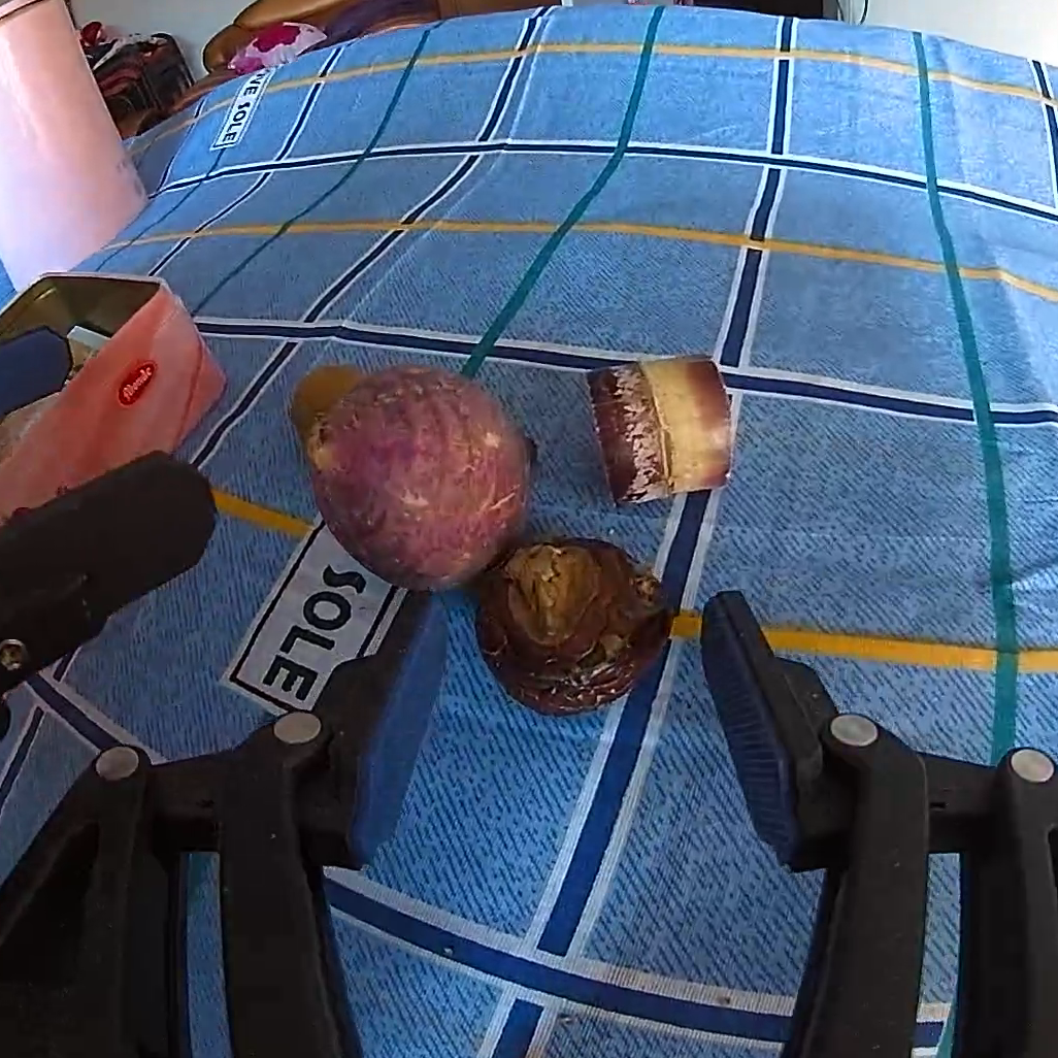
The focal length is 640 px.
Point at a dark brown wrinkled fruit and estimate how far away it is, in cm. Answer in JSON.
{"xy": [570, 624], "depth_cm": 11.3}
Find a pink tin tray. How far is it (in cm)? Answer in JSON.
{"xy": [149, 372], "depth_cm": 17.4}
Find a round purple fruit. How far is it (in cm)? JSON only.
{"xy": [417, 475], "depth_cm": 11.6}
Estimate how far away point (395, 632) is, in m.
0.10
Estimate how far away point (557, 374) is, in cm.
19.0
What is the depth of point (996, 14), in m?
0.82
